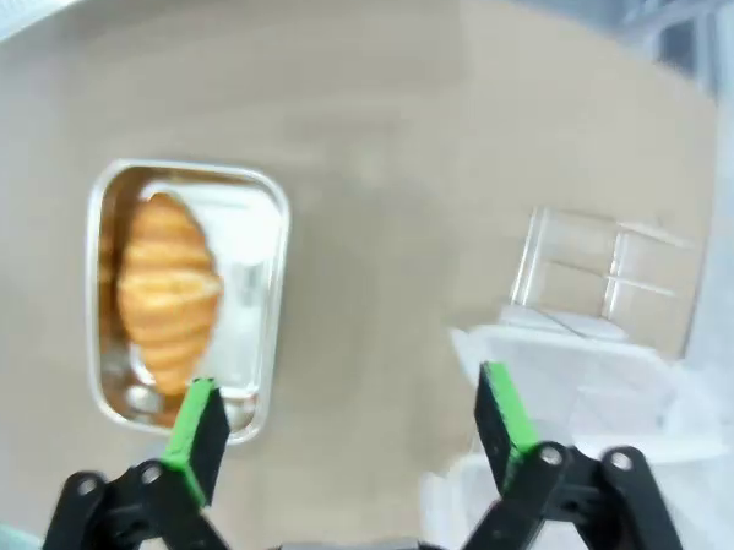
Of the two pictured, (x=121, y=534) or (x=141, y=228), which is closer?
(x=121, y=534)

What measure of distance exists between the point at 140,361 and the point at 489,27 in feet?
1.250

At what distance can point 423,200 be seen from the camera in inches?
12.55

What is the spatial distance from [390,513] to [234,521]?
0.140 m

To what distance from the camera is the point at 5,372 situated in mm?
316

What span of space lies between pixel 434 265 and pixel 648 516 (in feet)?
0.867

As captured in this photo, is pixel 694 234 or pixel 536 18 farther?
pixel 694 234

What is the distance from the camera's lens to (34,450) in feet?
1.078

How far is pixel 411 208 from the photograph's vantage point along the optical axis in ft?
1.047

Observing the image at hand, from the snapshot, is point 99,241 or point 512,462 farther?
point 99,241

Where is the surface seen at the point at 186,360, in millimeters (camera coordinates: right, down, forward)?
(-131, 62, 302)

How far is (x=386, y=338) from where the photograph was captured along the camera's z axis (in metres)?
0.332

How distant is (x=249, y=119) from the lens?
0.299m

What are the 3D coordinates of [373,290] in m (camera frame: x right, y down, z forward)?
(0.004, 0.012, 0.326)

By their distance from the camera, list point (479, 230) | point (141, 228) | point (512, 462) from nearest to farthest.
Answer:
point (512, 462)
point (141, 228)
point (479, 230)

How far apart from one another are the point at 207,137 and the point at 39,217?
0.165 metres

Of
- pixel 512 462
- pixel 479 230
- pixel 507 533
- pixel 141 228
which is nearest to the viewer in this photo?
pixel 507 533

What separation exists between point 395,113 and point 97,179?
0.767ft

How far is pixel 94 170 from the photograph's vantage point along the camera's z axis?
0.297 m

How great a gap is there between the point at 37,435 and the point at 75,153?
26.7 cm

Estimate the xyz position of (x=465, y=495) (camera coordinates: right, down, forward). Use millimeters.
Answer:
(88, 197, 359)

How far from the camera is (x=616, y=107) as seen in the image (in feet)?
1.056

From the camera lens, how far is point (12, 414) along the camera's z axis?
0.322 metres
